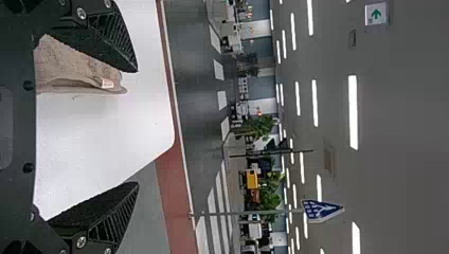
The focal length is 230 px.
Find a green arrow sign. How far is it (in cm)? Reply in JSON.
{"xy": [376, 14], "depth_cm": 265.4}
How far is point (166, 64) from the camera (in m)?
2.990
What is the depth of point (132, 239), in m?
2.060
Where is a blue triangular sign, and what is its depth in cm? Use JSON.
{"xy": [322, 211], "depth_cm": 282.8}
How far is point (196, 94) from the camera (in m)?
4.355
